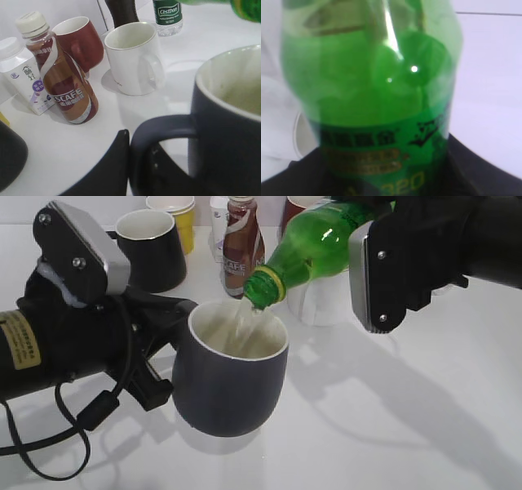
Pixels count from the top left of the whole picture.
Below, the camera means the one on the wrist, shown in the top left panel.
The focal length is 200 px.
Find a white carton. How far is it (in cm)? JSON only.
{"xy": [24, 77], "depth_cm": 30.5}
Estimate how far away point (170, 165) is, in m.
0.08
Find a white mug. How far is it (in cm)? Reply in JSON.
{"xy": [134, 57], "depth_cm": 27.7}
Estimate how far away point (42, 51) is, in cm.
23.6
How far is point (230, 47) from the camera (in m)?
0.36
